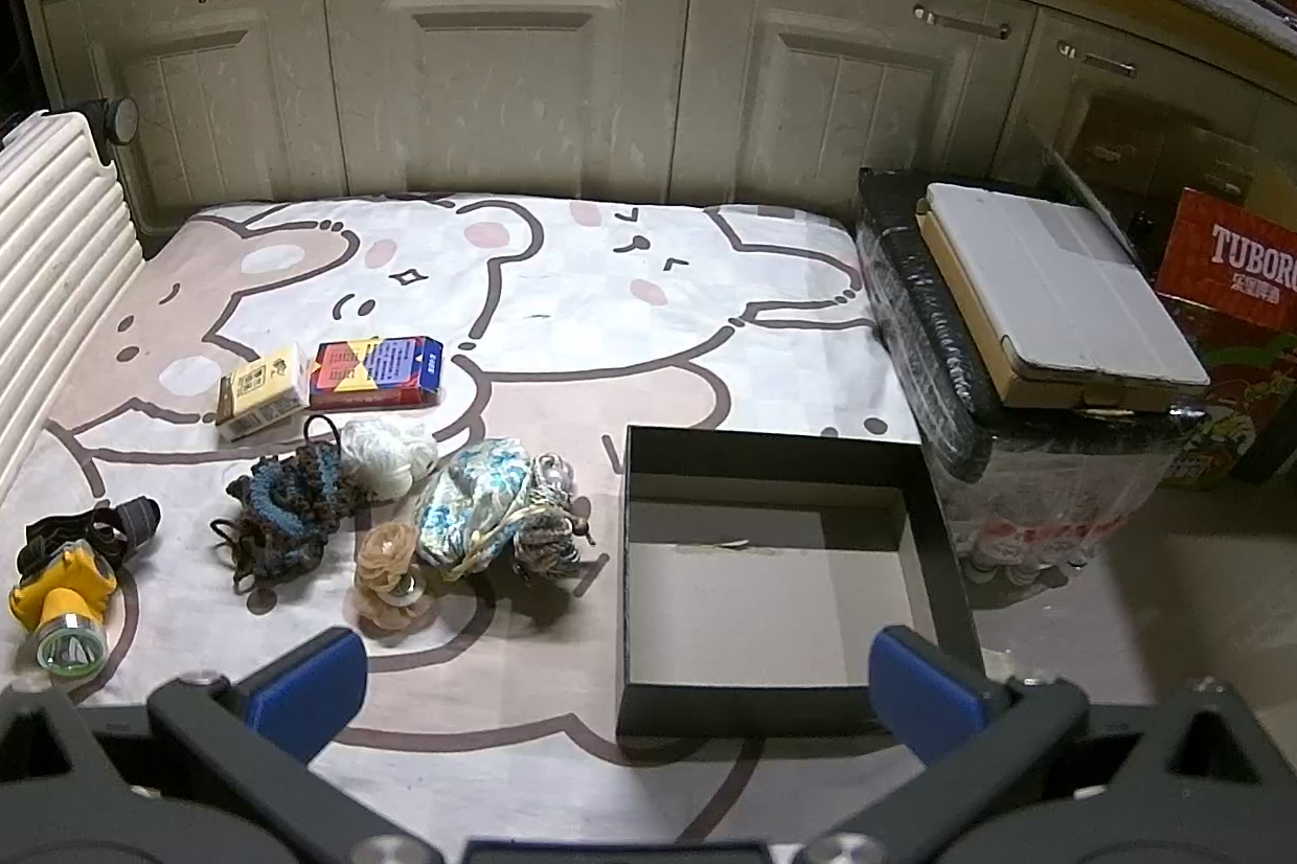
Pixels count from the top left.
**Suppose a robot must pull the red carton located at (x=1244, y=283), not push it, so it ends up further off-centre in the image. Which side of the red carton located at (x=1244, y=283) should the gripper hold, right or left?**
Right

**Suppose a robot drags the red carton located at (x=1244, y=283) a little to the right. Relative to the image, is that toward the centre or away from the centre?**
Away from the centre

